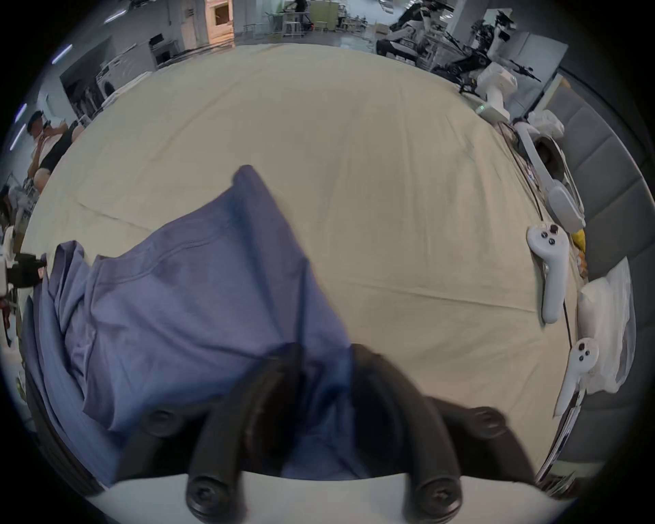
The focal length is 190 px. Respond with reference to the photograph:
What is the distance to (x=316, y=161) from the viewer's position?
137 millimetres

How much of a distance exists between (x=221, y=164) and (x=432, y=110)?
0.310m

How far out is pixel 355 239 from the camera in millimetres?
119

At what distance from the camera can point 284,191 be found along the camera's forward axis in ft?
0.408

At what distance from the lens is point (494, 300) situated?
0.385 ft

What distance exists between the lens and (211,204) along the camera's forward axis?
115 millimetres

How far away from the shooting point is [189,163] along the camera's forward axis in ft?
0.414

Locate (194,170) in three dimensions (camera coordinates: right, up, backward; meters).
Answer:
(-0.110, 0.076, -0.124)

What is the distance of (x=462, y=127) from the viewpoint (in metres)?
0.212

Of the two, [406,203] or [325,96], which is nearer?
[406,203]

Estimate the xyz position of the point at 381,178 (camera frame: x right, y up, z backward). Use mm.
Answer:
(42, 65, -139)

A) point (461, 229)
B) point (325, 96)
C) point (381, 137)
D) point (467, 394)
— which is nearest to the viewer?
point (467, 394)

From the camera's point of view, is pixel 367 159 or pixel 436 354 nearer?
pixel 436 354

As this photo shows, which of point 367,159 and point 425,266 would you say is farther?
point 367,159

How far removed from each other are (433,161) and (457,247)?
0.094m

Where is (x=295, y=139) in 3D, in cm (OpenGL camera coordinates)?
(-2.8, 10.5, -14.4)

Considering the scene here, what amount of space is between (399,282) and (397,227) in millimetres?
39

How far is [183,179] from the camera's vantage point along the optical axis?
0.395 ft

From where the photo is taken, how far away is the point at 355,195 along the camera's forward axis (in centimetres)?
13.0

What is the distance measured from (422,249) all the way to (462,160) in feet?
0.499

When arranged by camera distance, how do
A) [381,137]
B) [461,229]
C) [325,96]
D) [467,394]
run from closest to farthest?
[467,394] → [461,229] → [381,137] → [325,96]

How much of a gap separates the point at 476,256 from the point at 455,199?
5.5cm

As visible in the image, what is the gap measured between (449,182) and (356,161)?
0.308 feet
